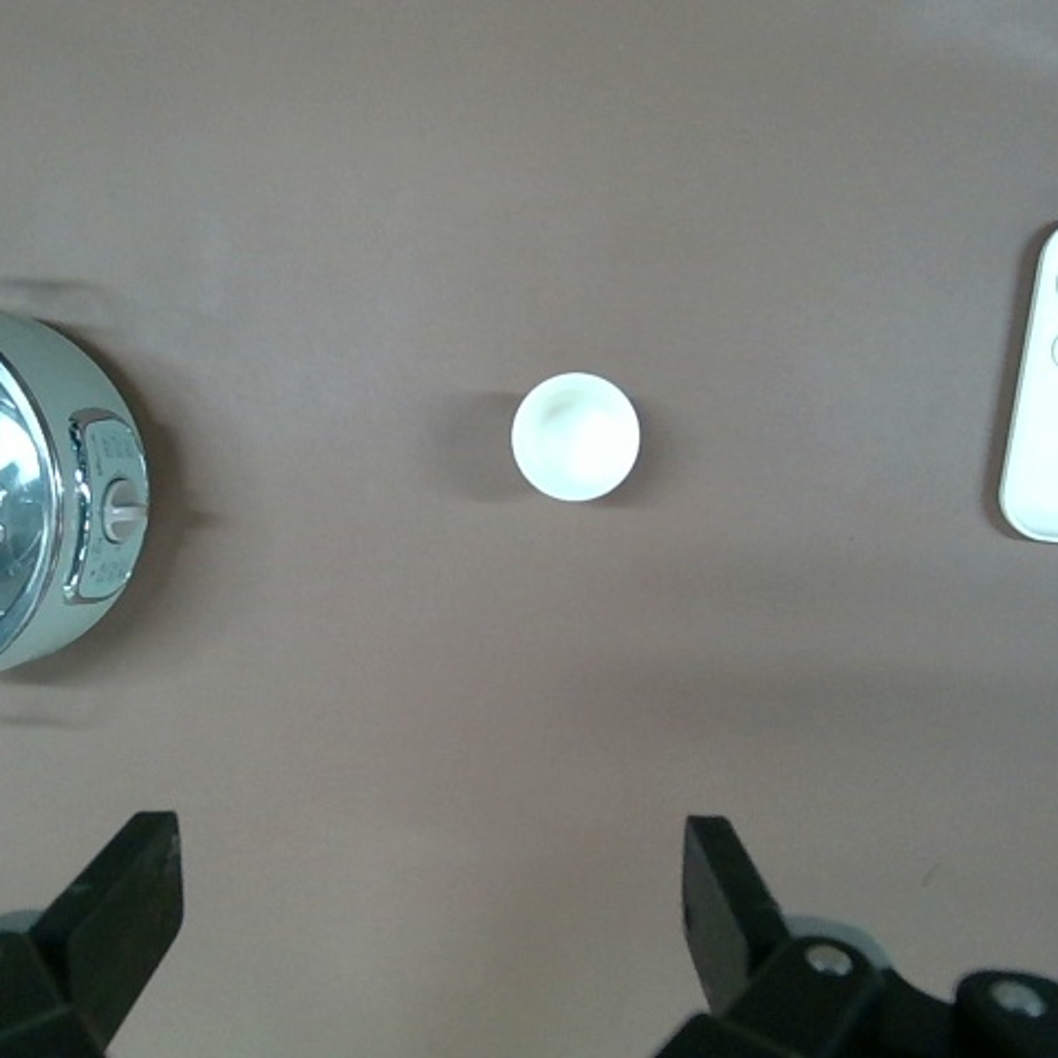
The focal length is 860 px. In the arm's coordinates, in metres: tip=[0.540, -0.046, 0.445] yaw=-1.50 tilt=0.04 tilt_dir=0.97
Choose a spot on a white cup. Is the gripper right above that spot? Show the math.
White cup: pixel (574, 428)
Where the gripper would land: (492, 586)
Error right in the image ≈ 0.056 m
Error up in the image ≈ 0.106 m
Image right, in the arm's axes = (cos(yaw), sin(yaw)) = (cos(-1.50), sin(-1.50)) = (0.071, -0.997)
Image up, in the arm's axes = (-sin(yaw), cos(yaw)) = (0.997, 0.071)
Move = error right × image right + error up × image up = 0.056 × (0.071, -0.997) + 0.106 × (0.997, 0.071) = (0.110, -0.048) m
Goal = tip + move = (0.540, -0.046) + (0.110, -0.048) = (0.650, -0.094) m
Distance to move = √(0.110² + (-0.048)²) = 0.120 m
Lined up (within 0.02 m)? 0.120 ≥ 0.02, so no
